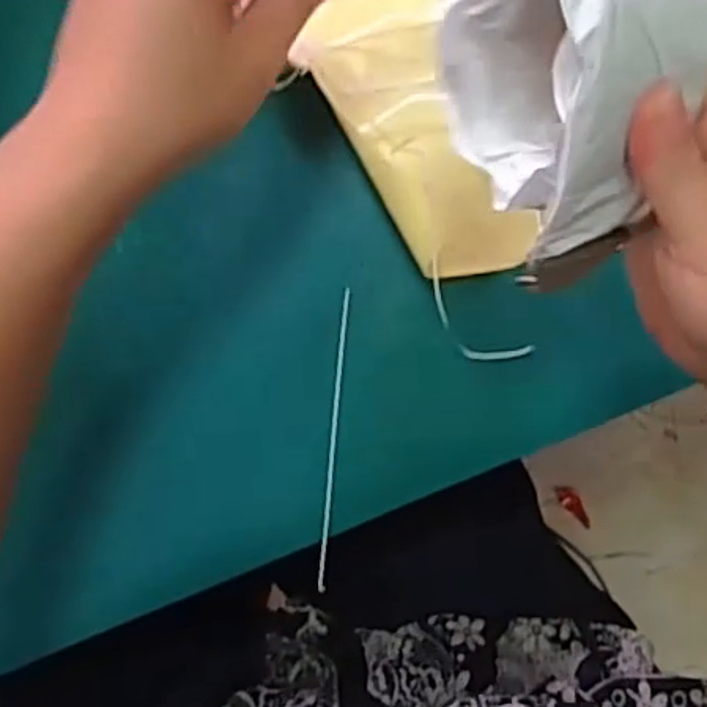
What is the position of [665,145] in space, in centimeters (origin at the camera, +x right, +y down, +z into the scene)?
(9.3, -6.1, 25.5)

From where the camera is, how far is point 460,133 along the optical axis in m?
0.312

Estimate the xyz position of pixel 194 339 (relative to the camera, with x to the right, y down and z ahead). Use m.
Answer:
(-0.073, -0.005, 0.431)

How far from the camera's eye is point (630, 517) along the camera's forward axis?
1.071 metres

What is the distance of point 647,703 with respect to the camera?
1.387ft

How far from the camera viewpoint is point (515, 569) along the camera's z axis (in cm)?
58.6

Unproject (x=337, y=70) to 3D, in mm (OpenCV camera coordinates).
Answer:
(-4, -127, 413)

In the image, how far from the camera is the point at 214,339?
431 mm

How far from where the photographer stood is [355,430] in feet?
1.373

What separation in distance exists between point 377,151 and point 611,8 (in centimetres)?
17.7

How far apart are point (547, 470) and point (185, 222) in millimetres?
809

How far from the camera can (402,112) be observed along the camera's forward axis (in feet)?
1.295

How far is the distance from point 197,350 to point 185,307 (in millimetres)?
21

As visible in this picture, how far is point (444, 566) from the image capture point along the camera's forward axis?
0.597m

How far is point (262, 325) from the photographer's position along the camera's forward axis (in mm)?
431
